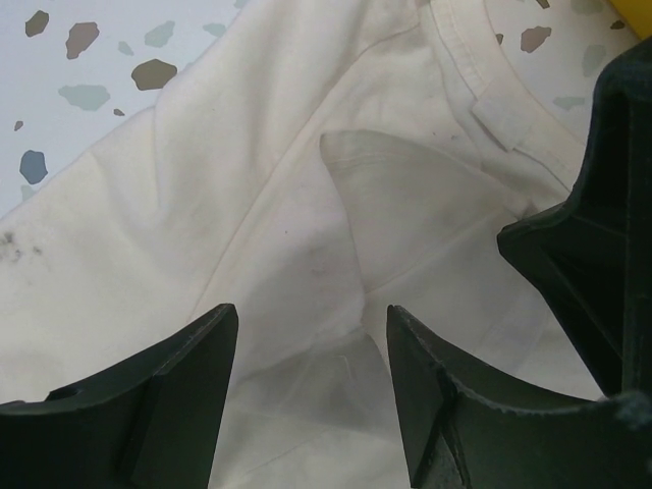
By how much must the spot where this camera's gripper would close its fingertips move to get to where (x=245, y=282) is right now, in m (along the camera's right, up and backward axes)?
(-0.032, 0.009, -0.032)

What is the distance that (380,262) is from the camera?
19.9 centimetres

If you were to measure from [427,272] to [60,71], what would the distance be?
0.665 ft

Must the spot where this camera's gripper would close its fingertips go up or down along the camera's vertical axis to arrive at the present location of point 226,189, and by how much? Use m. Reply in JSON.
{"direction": "up", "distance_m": 0.050}

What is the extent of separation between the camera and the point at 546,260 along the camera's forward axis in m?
0.137

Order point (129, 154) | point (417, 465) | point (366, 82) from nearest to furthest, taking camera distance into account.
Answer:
point (417, 465) → point (129, 154) → point (366, 82)

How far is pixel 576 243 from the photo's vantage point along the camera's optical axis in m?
0.118

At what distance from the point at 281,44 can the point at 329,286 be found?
0.111 metres

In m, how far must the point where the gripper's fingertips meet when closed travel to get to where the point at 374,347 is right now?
0.054

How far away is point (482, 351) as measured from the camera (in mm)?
204

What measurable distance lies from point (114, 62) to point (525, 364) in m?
0.256

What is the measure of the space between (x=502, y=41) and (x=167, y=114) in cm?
17.7

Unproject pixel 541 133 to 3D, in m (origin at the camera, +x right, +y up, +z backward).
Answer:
(0.112, 0.061, -0.211)

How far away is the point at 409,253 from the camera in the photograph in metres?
0.202

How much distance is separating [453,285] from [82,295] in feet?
0.591

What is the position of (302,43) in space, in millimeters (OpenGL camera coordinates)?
(-14, 93, -180)

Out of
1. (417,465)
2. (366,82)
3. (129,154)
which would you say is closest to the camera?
(417,465)

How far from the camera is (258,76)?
0.578ft

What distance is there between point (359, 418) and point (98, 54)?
0.713 ft

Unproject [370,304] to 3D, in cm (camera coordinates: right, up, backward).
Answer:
(1.9, -2.8, -19.6)

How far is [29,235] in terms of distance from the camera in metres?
0.180

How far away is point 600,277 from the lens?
0.117 meters

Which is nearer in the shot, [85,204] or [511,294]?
[85,204]

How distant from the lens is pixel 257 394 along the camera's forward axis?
0.183 m

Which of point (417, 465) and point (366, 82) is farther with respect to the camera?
point (366, 82)

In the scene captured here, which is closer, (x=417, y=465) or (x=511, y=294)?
(x=417, y=465)

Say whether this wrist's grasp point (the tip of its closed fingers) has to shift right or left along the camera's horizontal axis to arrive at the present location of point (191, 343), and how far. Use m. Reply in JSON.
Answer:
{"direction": "left", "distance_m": 0.028}
